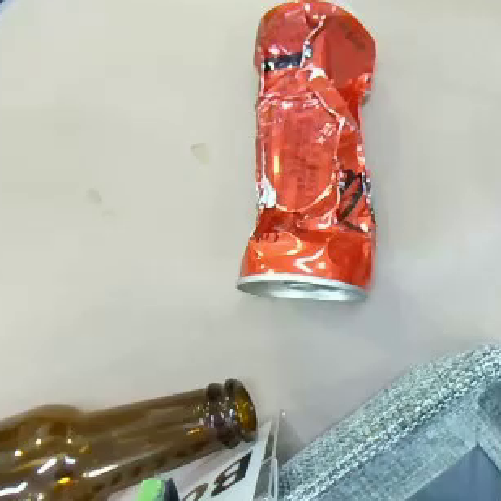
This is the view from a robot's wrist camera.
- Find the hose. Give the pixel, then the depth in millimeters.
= No hose in this image.
